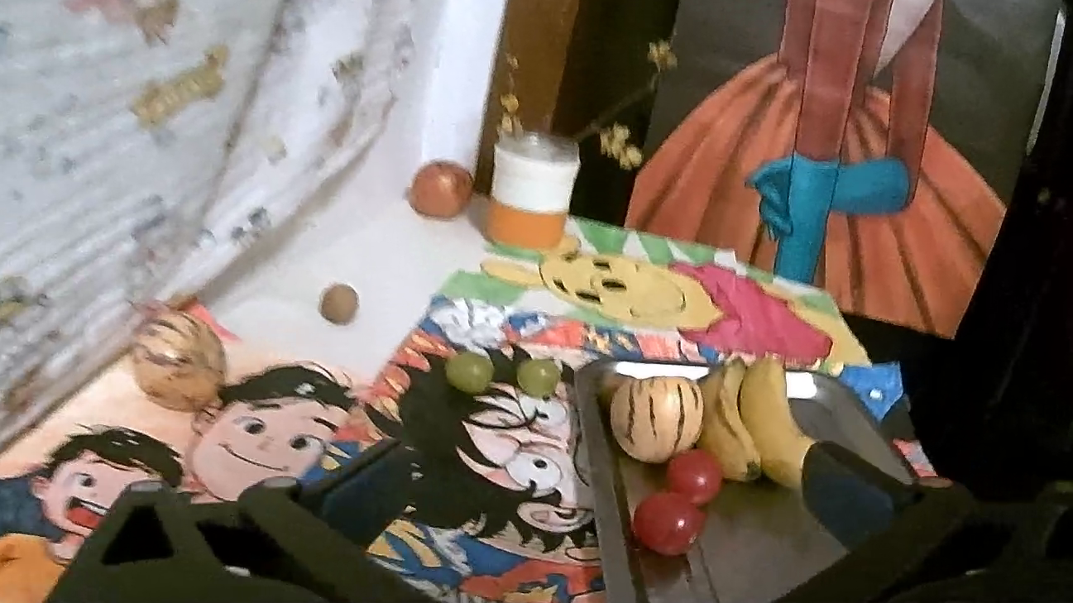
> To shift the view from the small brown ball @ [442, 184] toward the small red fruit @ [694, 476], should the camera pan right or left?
right
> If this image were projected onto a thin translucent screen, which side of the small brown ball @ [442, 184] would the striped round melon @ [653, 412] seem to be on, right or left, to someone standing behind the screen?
left
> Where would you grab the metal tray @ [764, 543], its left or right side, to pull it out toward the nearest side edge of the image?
right
